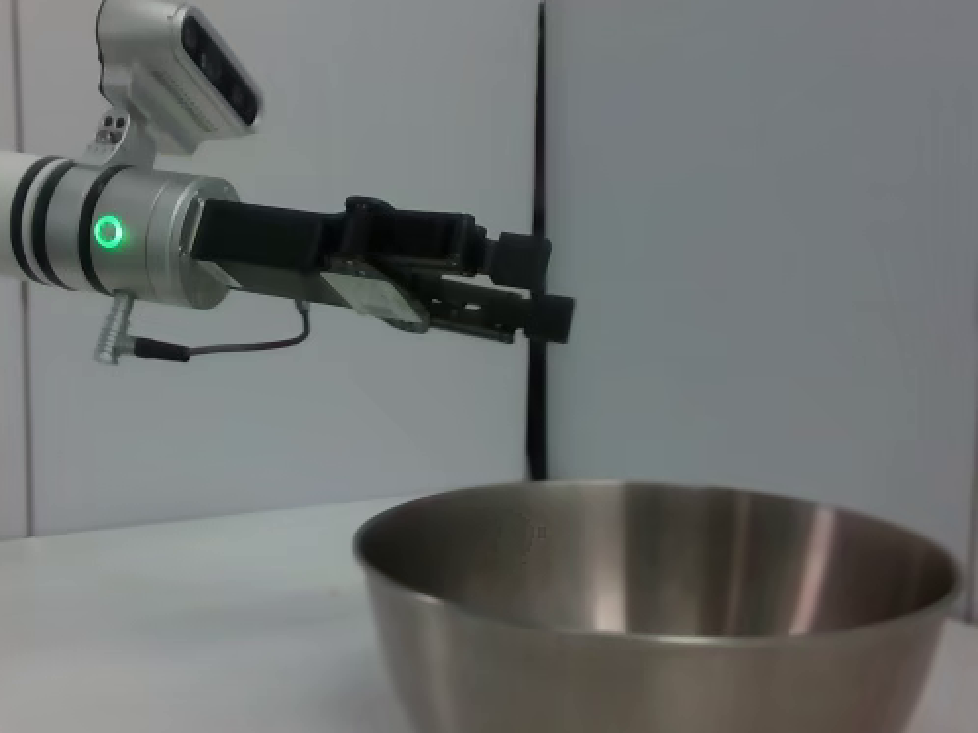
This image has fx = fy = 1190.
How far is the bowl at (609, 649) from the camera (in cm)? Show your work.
True span ~ 18.0 cm
Edge pixels: (383, 649), (935, 649)
Span in pixels = 935 - 383 = 552 px
Distance = focal length * true span / span in pixels = 1190 * 18.0 / 552 = 38.8 cm
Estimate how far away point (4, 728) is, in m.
0.494
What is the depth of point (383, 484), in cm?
91.8
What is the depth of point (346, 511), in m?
0.876
